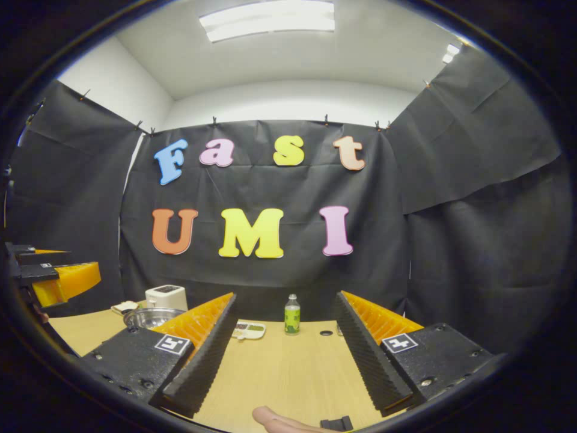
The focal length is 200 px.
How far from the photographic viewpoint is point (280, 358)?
0.46m

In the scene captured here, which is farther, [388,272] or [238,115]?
[238,115]

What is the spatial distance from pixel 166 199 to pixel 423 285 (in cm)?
154.9

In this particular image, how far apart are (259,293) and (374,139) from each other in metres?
1.36

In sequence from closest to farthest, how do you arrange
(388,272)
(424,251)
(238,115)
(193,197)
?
(424,251)
(388,272)
(193,197)
(238,115)

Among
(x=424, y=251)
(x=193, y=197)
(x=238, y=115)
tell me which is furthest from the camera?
(x=238, y=115)

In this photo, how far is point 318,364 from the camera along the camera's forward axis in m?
0.41

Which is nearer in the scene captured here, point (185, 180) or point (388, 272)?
point (388, 272)

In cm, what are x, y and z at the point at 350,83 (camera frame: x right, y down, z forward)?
(89.1, -212.1, 199.4)

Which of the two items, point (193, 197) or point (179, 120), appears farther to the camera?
point (179, 120)

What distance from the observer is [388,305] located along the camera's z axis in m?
0.85

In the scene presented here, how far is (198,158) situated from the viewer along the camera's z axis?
3.674 feet

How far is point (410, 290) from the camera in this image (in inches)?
32.47

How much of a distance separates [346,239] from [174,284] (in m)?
1.01

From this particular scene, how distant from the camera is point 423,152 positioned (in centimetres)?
82.6

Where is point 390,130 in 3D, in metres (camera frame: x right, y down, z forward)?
(0.770, -0.734, 1.172)

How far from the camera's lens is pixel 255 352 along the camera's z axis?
0.50 m

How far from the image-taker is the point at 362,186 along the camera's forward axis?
107.5 centimetres

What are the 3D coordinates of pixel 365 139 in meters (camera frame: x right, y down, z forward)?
(0.564, -0.638, 1.233)

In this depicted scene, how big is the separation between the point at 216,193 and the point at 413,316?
1.39 metres

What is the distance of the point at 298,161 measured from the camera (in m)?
1.19

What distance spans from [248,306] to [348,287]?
0.54 metres

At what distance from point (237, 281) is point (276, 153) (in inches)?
36.37
